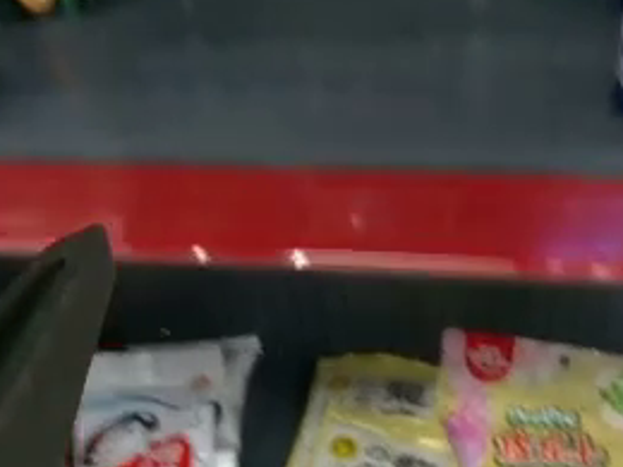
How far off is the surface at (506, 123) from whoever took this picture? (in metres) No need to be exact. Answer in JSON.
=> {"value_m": 0.35}
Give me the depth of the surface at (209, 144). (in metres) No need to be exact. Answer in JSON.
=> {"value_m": 0.35}
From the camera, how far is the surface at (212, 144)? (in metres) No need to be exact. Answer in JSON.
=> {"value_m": 0.35}
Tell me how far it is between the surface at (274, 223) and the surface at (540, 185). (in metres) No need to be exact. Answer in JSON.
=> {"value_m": 0.11}
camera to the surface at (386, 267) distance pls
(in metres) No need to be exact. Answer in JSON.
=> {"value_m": 0.33}
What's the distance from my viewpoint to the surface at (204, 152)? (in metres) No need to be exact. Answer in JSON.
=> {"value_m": 0.35}
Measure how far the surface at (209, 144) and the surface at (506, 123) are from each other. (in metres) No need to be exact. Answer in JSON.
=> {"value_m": 0.13}
